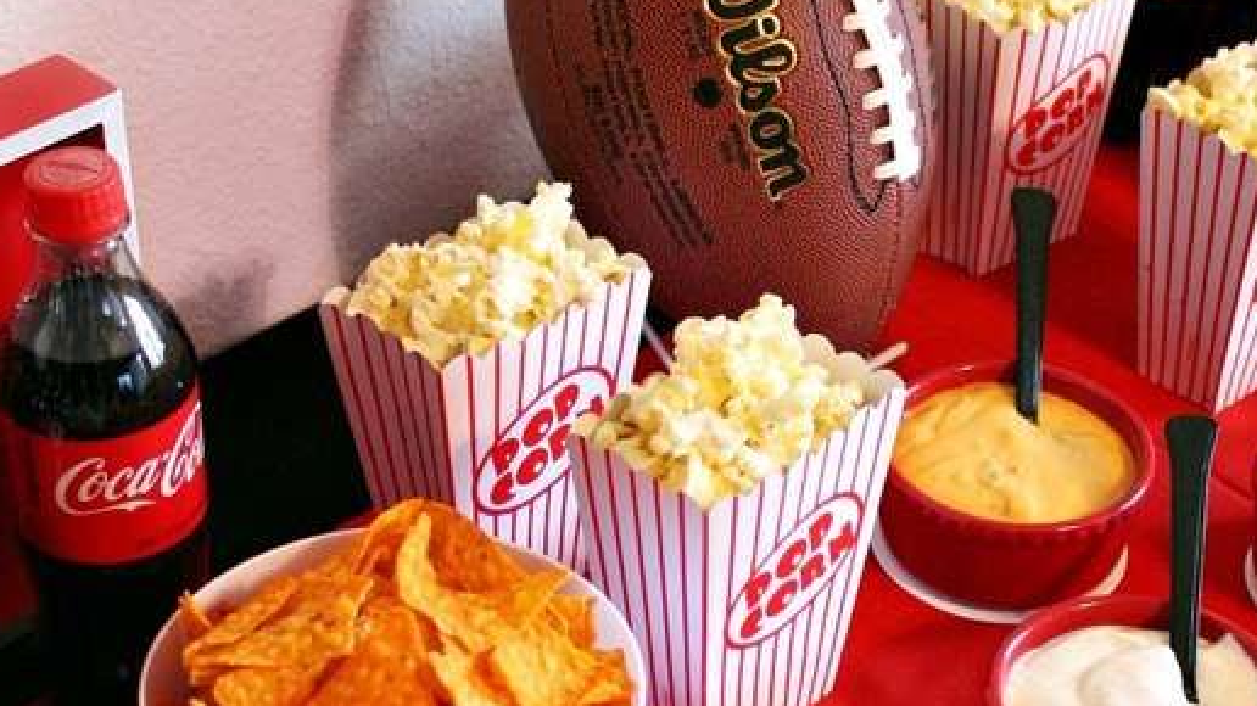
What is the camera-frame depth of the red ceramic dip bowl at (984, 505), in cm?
133.7
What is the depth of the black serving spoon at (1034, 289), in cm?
139.6
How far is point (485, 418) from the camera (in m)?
1.269
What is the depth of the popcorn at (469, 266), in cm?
124.8
